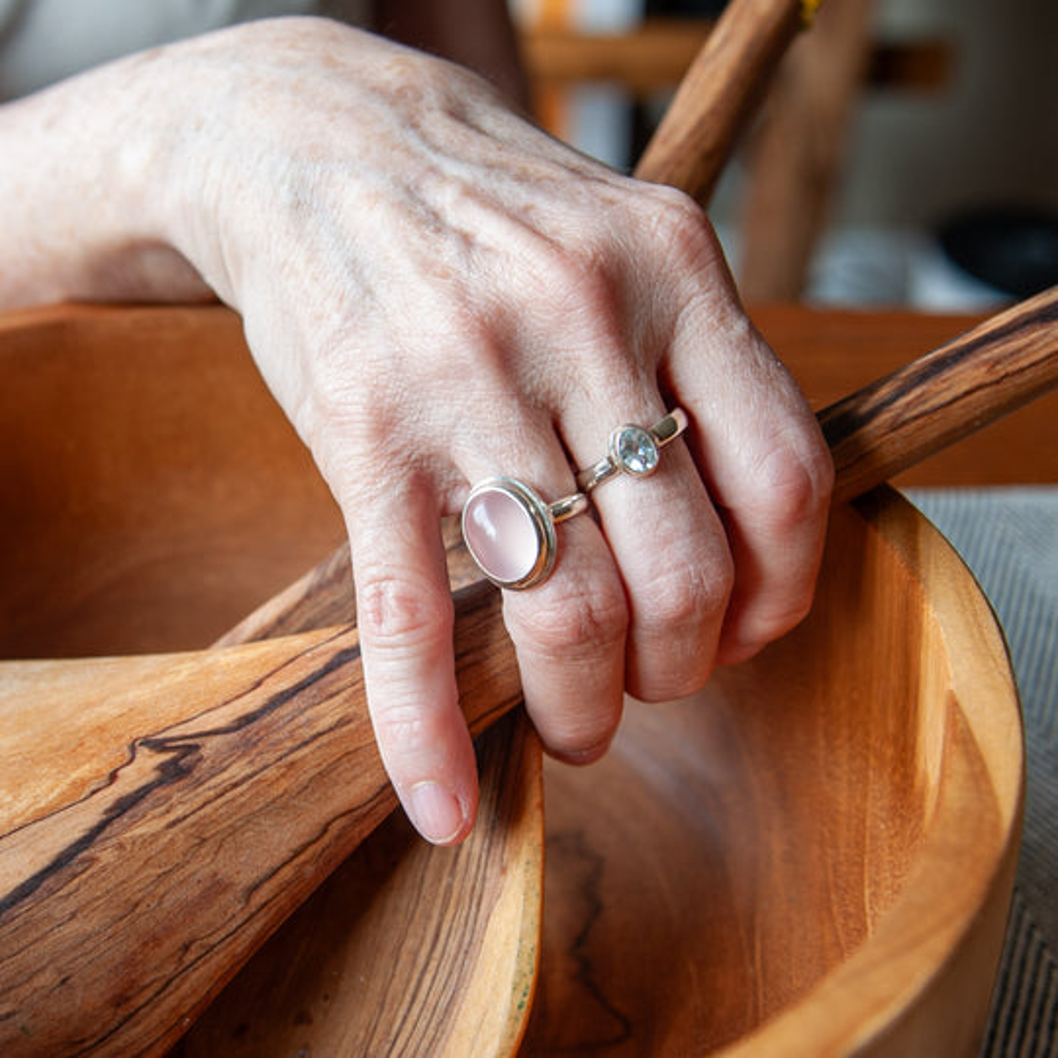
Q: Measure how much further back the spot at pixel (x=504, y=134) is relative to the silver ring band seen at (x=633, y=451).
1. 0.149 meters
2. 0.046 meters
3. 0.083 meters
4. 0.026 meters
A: 2.
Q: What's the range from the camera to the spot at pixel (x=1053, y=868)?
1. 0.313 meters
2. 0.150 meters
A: 1.
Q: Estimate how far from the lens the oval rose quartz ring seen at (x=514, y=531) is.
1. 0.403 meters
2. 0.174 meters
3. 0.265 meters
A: 3.
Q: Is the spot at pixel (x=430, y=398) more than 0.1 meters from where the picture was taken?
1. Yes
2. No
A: 1.
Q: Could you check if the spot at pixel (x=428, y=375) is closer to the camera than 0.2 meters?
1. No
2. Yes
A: 1.
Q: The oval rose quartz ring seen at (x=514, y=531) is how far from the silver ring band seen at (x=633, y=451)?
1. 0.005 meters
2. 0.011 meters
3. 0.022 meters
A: 3.
